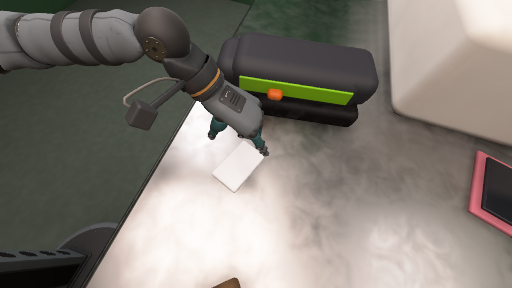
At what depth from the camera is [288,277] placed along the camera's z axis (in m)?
0.409

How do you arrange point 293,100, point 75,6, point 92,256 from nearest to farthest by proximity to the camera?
point 293,100
point 92,256
point 75,6

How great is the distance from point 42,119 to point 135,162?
0.792 m

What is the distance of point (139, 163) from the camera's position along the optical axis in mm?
1298

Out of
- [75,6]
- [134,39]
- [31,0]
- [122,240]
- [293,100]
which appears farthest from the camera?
[75,6]

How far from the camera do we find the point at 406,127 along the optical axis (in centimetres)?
61.9

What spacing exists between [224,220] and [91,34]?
39.7 centimetres

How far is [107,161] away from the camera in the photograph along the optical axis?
1288 millimetres

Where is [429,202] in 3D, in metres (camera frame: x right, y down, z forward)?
(0.455, 0.153, 0.509)

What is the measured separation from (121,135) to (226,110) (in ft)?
4.663

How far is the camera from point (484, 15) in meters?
0.403

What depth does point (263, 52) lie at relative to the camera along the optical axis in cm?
48.1

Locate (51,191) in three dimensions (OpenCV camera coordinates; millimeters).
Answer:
(-1240, 288, 1176)

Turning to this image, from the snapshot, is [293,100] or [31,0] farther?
[31,0]

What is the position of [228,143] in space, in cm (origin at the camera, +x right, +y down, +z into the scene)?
(-7.7, -0.1, 54.5)

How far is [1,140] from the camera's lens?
130.0 cm

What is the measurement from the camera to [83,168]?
1.255 meters

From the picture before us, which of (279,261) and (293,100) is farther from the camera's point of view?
(293,100)

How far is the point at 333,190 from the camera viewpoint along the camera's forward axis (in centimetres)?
50.4

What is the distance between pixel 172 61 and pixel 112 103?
163.4 centimetres

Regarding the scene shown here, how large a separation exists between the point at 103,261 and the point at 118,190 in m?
0.978

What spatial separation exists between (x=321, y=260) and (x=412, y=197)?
0.304 meters

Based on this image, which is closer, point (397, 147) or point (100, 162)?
point (397, 147)
